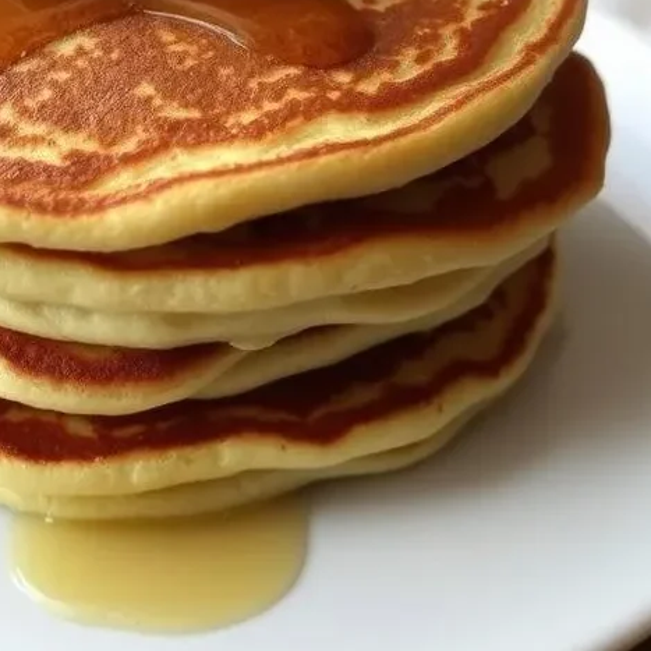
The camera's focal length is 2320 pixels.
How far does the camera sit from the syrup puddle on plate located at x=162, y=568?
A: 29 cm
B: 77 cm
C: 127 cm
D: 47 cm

A

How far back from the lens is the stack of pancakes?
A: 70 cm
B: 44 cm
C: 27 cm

C

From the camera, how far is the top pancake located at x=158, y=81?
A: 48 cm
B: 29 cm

B

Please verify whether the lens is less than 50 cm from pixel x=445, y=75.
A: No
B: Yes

B

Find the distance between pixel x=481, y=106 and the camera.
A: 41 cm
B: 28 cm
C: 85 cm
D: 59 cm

B

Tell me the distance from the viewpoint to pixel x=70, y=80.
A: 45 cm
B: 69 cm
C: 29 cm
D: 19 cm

C

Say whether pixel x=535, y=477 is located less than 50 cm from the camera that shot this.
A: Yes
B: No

A

